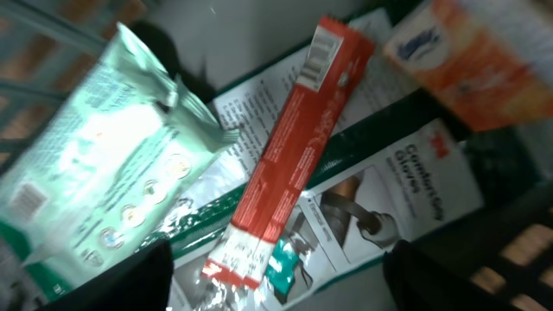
<question>In OpenGL-style texture coordinates with v = 0 at the bottom of the image, which has the smaller v, the printed barcode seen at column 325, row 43 or the green packet seen at column 119, row 154?</question>
<answer>the green packet</answer>
<question>If this camera image were flipped horizontally once, which side of the printed barcode would the green packet seen at column 119, row 154 be on: left or right?</question>
<answer>right</answer>
<question>If the printed barcode stays put and the green packet seen at column 119, row 154 is nudged so they separate, which way is the green packet seen at column 119, row 154 nudged, left or right, as the camera sees it?</question>
<answer>left</answer>
<question>If a level laser beam moves downward across the image from its top, which of the green packet seen at column 119, row 154 or the printed barcode does it cross first?</question>
<answer>the printed barcode</answer>
